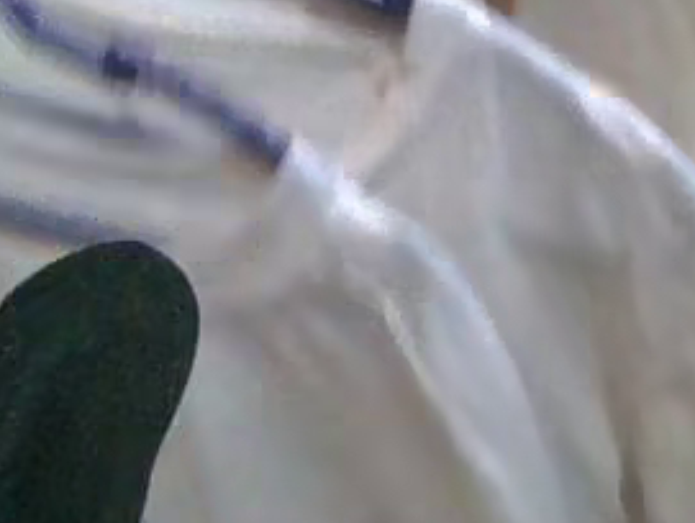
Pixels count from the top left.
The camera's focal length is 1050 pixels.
What distance separates the spot at pixel <485, 34> from the camera? In meters, please.
Answer:
around 0.246 m
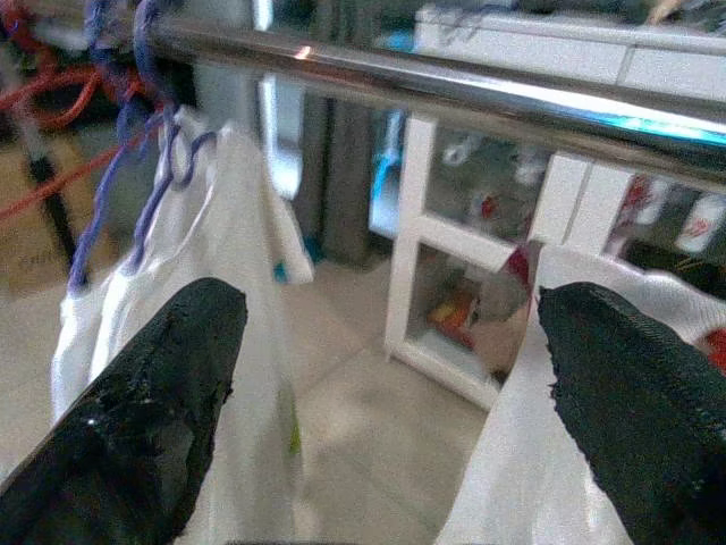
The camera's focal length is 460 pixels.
What distance separates the spot at pixel <124, 302> from the camera? In meters, please.
Answer:
around 0.257 m
